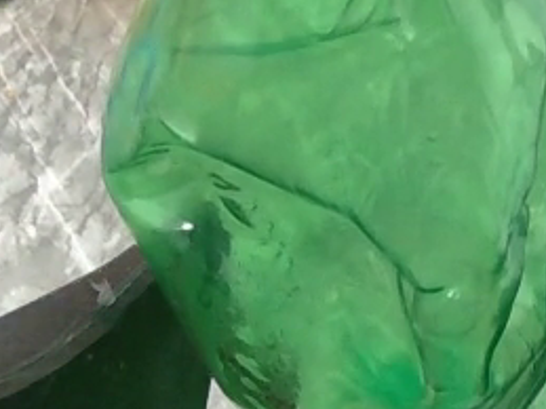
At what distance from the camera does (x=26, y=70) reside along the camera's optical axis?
36.9 cm

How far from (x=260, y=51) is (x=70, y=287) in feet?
0.15

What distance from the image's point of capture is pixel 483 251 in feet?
0.28

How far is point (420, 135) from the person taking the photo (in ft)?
0.27

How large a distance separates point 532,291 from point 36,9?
0.33 m

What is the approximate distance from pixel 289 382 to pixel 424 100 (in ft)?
0.12

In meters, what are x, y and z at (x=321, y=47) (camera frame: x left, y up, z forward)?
(-0.005, 0.015, 0.080)

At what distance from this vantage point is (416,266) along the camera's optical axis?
0.09 metres

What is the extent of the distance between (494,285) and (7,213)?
30.0 centimetres

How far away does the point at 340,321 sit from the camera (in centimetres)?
8.9

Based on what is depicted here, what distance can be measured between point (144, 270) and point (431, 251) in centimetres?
4.7

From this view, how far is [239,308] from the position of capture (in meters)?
0.09

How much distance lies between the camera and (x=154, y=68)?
0.09 metres

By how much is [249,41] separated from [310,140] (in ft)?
0.04

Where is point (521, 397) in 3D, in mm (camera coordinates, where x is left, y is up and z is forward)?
(-33, -25, 107)

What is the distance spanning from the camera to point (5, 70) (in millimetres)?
368

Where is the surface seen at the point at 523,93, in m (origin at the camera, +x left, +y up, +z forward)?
(-0.027, 0.012, 0.086)

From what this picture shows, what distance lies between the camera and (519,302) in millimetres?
91
